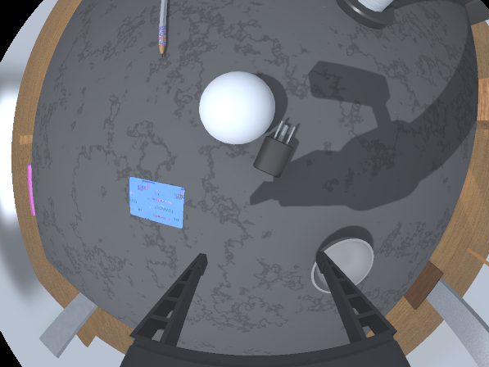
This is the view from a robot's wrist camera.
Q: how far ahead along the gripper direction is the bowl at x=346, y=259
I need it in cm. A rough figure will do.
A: ~8 cm
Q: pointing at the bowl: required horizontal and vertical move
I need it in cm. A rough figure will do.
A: 12 cm right, then 7 cm down
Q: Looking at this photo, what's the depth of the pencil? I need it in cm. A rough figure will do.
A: ~13 cm
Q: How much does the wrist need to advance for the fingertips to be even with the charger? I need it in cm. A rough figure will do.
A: ~6 cm
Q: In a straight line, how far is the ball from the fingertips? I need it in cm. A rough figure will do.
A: ~11 cm
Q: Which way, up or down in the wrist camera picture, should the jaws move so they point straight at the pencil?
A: Up
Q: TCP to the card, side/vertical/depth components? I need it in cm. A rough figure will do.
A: 13 cm left, then 1 cm up, then 9 cm forward
